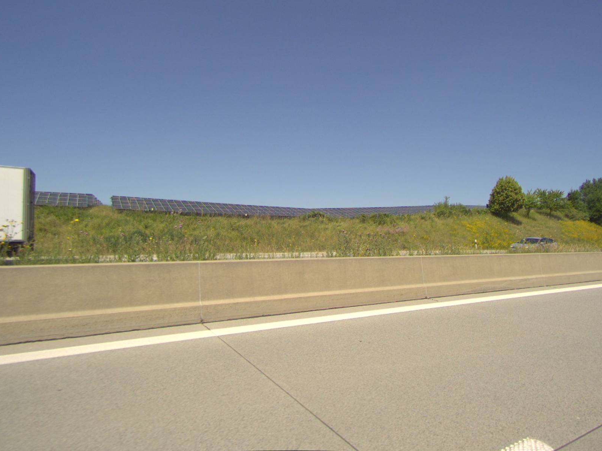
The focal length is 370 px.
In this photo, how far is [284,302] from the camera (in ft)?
21.1

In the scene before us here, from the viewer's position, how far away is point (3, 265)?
466 centimetres

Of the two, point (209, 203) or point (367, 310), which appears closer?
point (367, 310)

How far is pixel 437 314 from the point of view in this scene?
6.41m

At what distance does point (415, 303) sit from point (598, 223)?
90287mm

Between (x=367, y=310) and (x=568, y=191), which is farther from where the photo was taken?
(x=568, y=191)

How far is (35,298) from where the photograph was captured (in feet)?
15.2

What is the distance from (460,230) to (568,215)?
136 ft

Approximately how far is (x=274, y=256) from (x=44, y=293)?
3.77m

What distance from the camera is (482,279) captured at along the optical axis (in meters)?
9.46

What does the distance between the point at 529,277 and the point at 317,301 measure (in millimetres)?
7198

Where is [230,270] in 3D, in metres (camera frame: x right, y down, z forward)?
(-1.16, 0.70, 6.03)

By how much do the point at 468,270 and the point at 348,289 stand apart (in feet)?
12.5

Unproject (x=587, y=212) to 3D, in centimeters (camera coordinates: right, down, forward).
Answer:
(5855, -258, 7715)

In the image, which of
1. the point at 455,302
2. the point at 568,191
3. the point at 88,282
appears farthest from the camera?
the point at 568,191

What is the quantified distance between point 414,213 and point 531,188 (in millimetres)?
31555

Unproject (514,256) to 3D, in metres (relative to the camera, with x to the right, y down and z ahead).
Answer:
(5.92, 0.83, 10.41)

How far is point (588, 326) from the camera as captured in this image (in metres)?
5.91

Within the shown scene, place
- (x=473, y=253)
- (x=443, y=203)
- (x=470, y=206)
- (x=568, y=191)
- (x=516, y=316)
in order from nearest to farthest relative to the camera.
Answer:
(x=516, y=316) → (x=473, y=253) → (x=443, y=203) → (x=470, y=206) → (x=568, y=191)

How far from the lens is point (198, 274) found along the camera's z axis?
5.70 metres

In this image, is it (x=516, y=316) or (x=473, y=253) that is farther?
(x=473, y=253)

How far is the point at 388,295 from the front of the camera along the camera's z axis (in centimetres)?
773

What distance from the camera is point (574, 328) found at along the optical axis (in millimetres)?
5800
